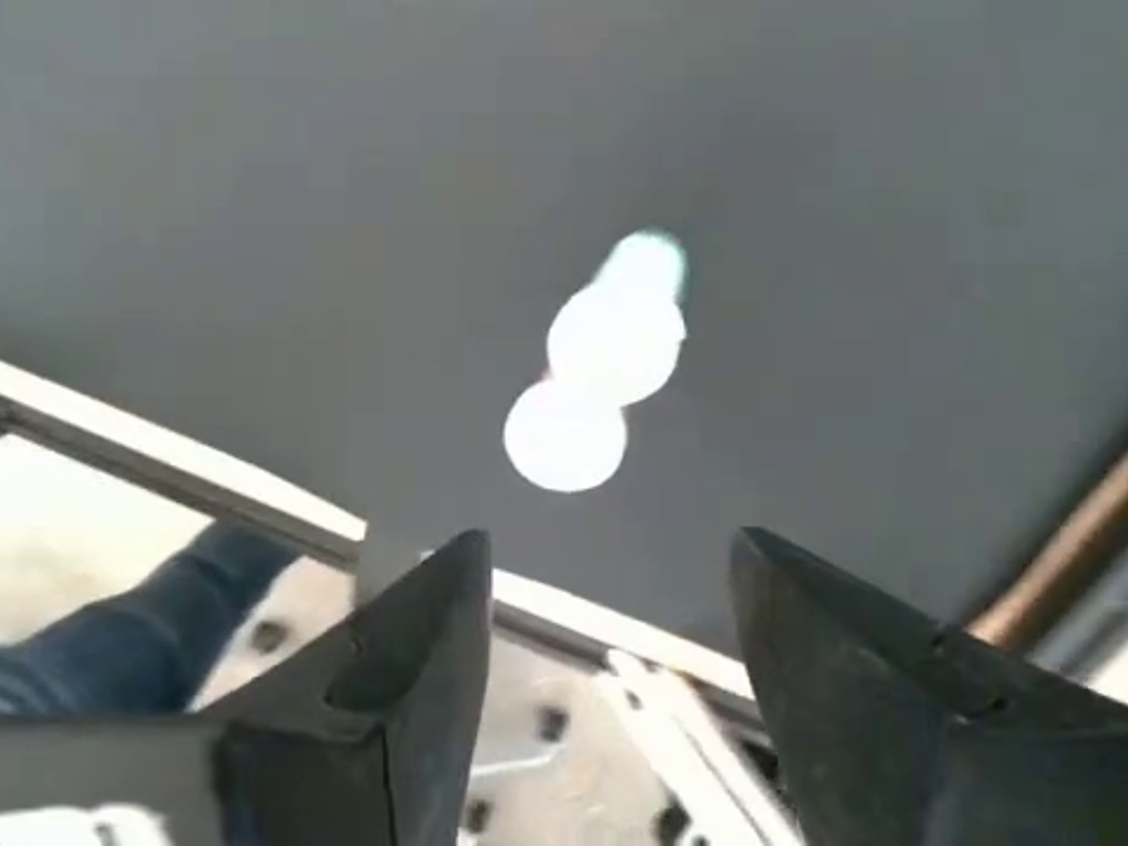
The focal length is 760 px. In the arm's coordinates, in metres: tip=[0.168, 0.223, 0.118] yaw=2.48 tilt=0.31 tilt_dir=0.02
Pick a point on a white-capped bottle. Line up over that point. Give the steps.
White-capped bottle: at (600, 374)
Where the gripper would land: (661, 354)
Gap right in the image ≈ -0.012 m
Gap up in the image ≈ -0.006 m
Image right, in the arm's axes = (cos(yaw), sin(yaw)) = (cos(2.48), sin(2.48)) = (-0.789, 0.614)
Image up, in the arm's axes = (-sin(yaw), cos(yaw)) = (-0.614, -0.789)
Move = gap right × image right + gap up × image up = -0.012 × (-0.789, 0.614) + (-0.006) × (-0.614, -0.789) = (0.013, -0.003) m
Target = tip + move = (0.168, 0.223) + (0.013, -0.003) = (0.181, 0.220) m
Distance to move = √(0.013² + (-0.003)²) = 0.013 m
Lined up to begin with (within 0.02 m)? 0.013 < 0.02, so yes
